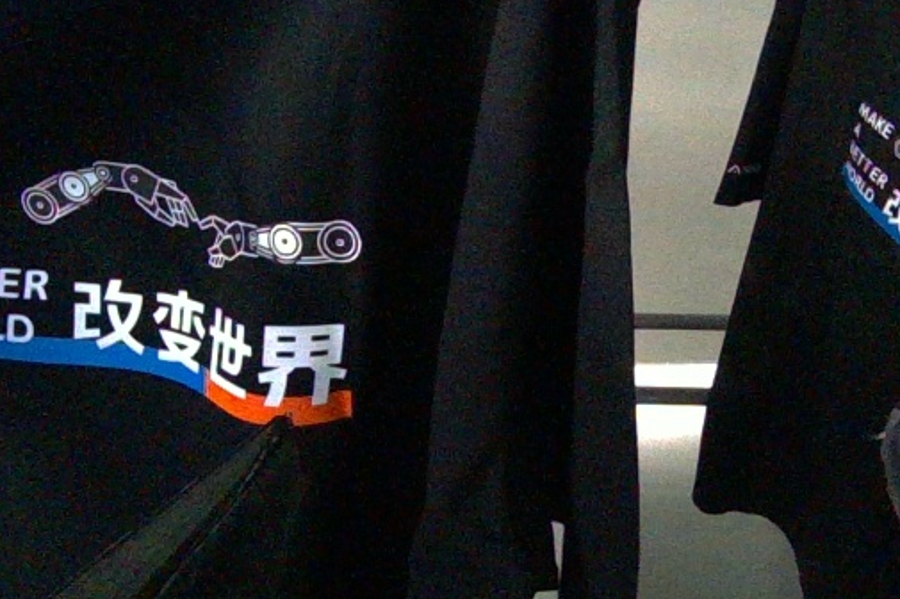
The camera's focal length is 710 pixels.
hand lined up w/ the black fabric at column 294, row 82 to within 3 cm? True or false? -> false
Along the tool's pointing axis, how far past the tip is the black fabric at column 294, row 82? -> Roughly 163 mm ahead of the tips.
